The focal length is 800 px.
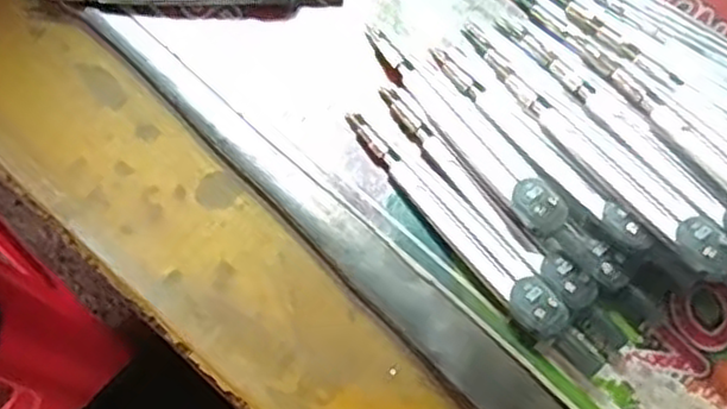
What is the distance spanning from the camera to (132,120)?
27.1 centimetres

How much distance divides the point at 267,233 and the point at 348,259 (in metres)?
0.03

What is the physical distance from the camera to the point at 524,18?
297mm

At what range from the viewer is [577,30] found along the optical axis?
11.38 inches

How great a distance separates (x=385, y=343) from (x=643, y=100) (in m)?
0.12

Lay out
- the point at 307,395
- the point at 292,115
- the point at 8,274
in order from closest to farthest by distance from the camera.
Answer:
the point at 307,395, the point at 292,115, the point at 8,274

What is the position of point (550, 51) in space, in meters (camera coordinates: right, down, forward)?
(0.064, -0.053, 0.283)

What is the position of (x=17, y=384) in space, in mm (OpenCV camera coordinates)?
(-296, 154, 658)

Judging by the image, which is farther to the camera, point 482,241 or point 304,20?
point 304,20

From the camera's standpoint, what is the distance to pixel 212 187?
0.27m

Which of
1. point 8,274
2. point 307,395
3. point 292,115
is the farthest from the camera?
point 8,274

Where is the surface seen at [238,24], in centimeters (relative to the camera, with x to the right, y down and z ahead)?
(-4.7, -6.7, 29.2)

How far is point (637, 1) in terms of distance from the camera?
11.71 inches

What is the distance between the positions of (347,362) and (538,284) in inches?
2.52

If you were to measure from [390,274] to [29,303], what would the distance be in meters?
0.51

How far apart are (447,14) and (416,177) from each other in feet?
0.23

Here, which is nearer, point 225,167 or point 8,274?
point 225,167

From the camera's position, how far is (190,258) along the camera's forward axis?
256 mm

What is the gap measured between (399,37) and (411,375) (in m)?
0.12

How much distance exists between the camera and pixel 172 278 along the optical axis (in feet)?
0.83

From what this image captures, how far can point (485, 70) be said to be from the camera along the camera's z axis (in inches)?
11.19

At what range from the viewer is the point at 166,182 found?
26.3 cm

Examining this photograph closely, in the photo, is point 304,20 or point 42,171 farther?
point 304,20
